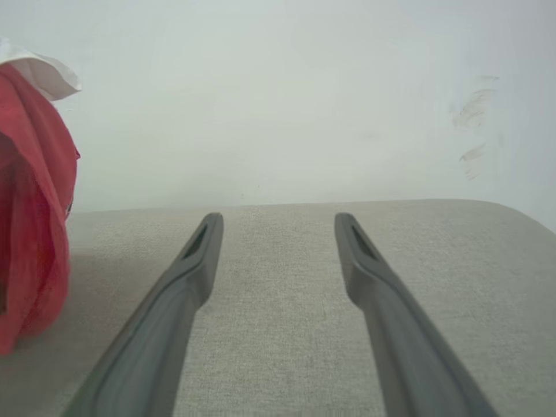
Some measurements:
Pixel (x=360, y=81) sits 0.511 metres from the camera.
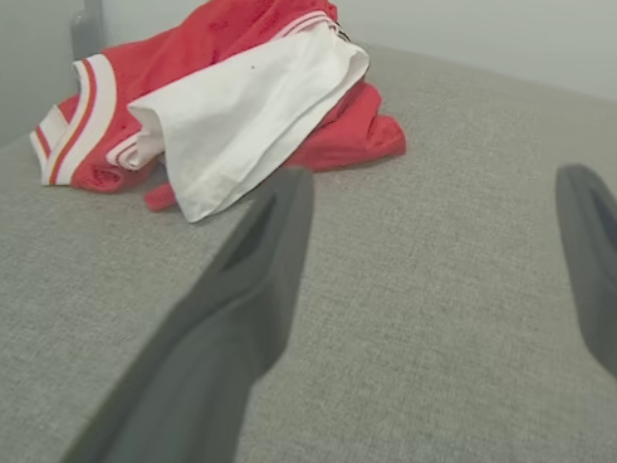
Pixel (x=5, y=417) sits 0.260 metres from the camera.
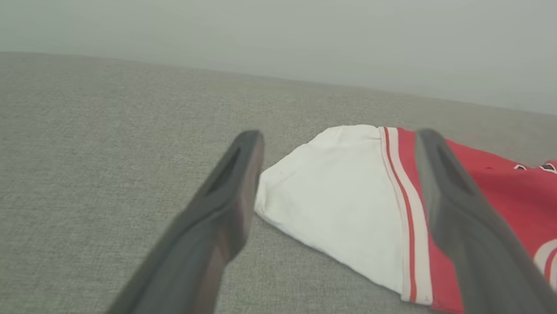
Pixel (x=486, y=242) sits 0.065 metres from the camera.
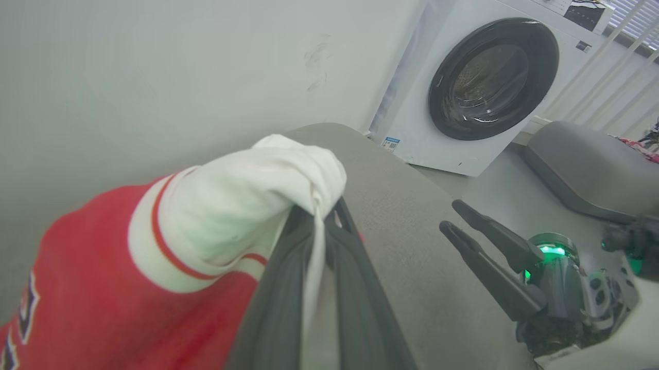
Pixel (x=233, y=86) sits 0.514 metres from the camera.
